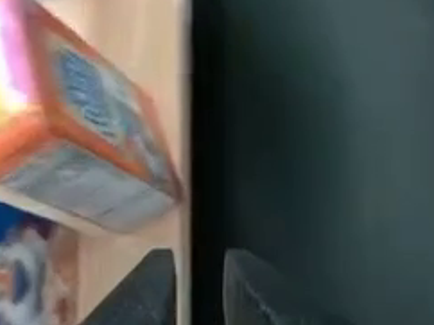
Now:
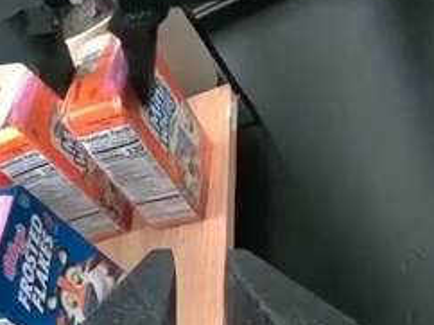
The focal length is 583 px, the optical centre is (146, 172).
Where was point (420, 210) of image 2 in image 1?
[411, 140]
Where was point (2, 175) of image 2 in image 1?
out of view
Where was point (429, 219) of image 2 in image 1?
[421, 154]
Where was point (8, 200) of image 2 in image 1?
out of view
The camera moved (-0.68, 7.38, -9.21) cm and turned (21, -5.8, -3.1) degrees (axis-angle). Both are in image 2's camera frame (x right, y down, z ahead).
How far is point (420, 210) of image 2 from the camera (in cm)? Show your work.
In image 1: (411, 140)
Lens distortion: small
With the camera's turn undone = (411, 140) rotated by (-21, 5.8, 3.1) degrees = (499, 383)
Disparity in y = 383 − 210 = 173 px
Pixels from centre = 383 − 172 = 211 px
Depth = (focal length × move down − pixels from centre × move ahead) ÷ disparity = (583 × 7.38 − 211 × (-9.21)) ÷ 173 = (4302.54 − (-1943.31)) ÷ 173 = 6245.85 ÷ 173 = 36.1 cm
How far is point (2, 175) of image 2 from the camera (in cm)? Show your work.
In image 1: out of view, so can't triangulate
Estimated depth ≈ 39.5 cm
